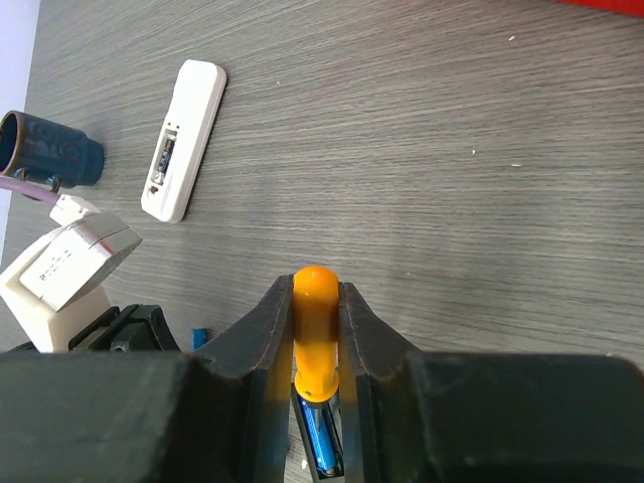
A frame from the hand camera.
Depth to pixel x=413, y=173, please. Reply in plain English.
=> The z-distance from the camera to pixel x=413, y=173 is 0.215 meters.
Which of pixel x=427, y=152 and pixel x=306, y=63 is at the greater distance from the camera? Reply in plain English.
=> Looking at pixel x=427, y=152 and pixel x=306, y=63, the one further back is pixel x=306, y=63.
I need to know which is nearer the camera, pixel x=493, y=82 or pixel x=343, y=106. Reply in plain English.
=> Comparing pixel x=493, y=82 and pixel x=343, y=106, the smaller distance from the camera belongs to pixel x=493, y=82.
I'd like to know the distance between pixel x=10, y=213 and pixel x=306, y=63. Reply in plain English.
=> The distance of pixel x=10, y=213 from pixel x=306, y=63 is about 0.542 meters.
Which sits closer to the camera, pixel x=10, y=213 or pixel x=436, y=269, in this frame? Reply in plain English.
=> In the depth comparison of pixel x=10, y=213 and pixel x=436, y=269, the closer one is pixel x=436, y=269.
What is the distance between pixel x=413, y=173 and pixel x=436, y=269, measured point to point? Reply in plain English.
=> From pixel x=413, y=173 to pixel x=436, y=269 it is 0.053 meters.
